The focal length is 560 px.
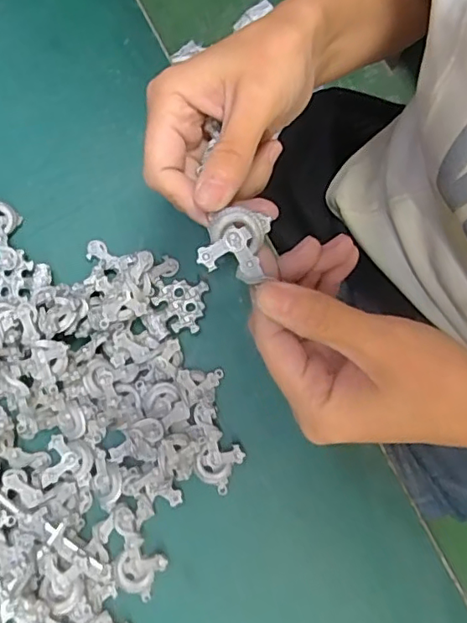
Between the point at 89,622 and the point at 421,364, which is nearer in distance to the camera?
the point at 421,364

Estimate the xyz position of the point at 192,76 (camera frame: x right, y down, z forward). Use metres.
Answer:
(-0.018, -0.102, 0.232)

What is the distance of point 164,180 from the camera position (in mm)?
234

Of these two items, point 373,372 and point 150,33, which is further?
point 150,33

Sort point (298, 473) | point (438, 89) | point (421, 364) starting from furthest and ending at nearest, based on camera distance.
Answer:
point (298, 473)
point (438, 89)
point (421, 364)

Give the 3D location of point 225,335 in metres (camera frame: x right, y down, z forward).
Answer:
(-0.005, 0.013, 0.348)

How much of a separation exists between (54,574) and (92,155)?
0.247m

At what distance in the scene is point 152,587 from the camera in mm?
332

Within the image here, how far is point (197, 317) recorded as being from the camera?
0.344m

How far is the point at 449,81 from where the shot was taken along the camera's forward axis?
264 mm

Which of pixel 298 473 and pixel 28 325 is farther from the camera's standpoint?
pixel 298 473

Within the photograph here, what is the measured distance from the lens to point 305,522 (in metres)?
0.344

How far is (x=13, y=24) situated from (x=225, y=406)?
0.302 metres

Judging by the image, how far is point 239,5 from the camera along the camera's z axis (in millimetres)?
1198

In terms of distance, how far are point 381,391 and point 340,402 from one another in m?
0.016

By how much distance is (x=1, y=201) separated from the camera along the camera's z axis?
349 millimetres

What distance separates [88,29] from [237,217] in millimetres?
238

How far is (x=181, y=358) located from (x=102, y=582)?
0.420 feet

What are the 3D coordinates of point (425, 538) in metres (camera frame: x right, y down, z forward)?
(0.111, 0.130, 0.341)

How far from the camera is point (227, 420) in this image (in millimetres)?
346

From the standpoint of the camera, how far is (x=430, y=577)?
33.6 centimetres

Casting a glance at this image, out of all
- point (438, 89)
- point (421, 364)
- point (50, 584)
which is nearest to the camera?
point (421, 364)

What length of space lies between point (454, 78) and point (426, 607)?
28.9 cm
